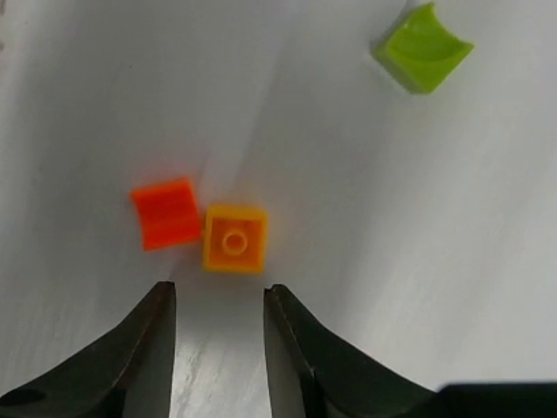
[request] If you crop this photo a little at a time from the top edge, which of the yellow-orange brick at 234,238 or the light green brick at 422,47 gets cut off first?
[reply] the light green brick
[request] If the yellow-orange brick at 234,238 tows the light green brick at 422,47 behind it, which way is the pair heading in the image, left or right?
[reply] left
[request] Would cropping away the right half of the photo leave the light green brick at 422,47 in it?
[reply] no
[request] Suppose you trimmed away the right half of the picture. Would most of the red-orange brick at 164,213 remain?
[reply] yes
